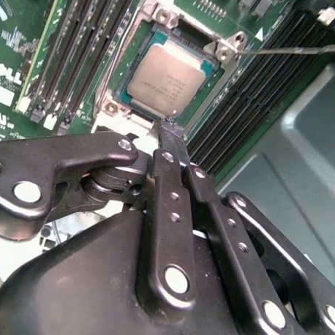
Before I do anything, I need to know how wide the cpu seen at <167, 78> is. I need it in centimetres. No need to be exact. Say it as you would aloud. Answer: four centimetres
